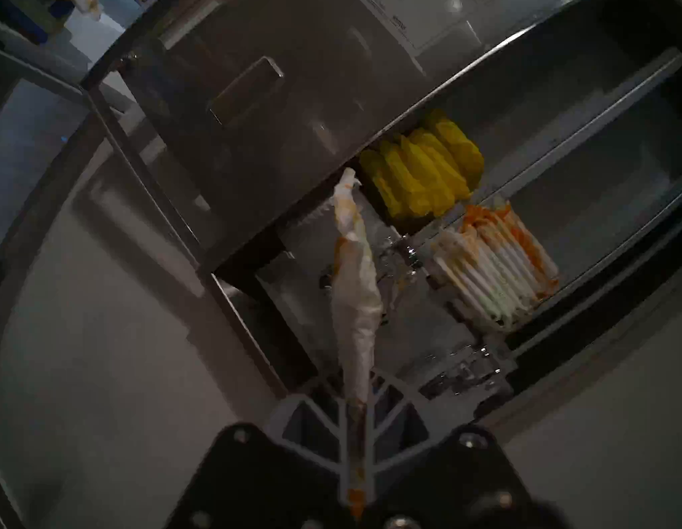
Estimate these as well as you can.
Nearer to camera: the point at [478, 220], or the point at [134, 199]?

the point at [478, 220]

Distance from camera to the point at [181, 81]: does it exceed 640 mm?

no

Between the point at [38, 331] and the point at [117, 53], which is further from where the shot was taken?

the point at [38, 331]

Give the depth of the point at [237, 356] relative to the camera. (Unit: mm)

391 mm

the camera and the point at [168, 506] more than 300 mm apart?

yes

